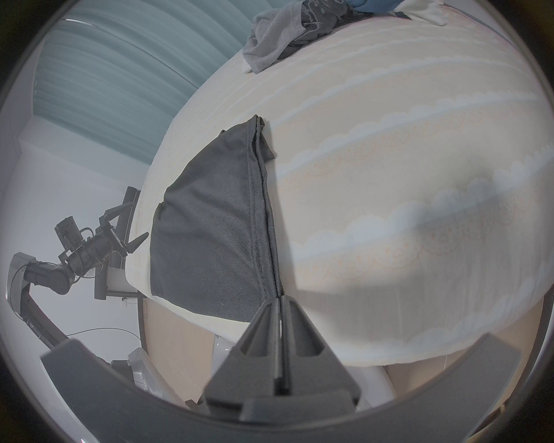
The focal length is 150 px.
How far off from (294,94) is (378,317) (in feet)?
0.797

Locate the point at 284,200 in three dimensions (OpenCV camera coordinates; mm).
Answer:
(7, -19, 126)

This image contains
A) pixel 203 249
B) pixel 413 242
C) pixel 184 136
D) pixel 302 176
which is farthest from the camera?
pixel 184 136

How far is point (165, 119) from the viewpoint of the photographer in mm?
1305

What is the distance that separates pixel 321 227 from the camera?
0.336 ft

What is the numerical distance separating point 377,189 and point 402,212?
0.073 feet

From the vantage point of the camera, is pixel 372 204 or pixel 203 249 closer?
pixel 372 204

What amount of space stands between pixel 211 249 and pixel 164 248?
13.8 centimetres

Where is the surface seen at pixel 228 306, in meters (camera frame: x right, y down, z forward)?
(-0.044, 0.076, 0.121)

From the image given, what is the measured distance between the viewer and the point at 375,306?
0.071 meters

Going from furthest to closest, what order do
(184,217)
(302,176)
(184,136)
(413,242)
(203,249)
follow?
(184,136) → (184,217) → (203,249) → (302,176) → (413,242)

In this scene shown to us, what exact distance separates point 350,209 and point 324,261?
0.039 m

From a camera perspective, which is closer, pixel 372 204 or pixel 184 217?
pixel 372 204

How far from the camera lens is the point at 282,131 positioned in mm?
150

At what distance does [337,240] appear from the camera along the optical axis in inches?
3.71

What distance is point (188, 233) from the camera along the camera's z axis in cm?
17.8

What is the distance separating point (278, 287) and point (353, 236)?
6.2 cm

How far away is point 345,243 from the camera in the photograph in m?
0.091

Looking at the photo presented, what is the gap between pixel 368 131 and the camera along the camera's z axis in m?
0.097

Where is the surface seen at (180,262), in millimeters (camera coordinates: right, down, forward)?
(-128, 53, 175)

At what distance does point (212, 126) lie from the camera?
283 mm

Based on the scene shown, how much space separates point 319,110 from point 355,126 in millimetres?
49

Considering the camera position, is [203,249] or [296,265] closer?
[296,265]
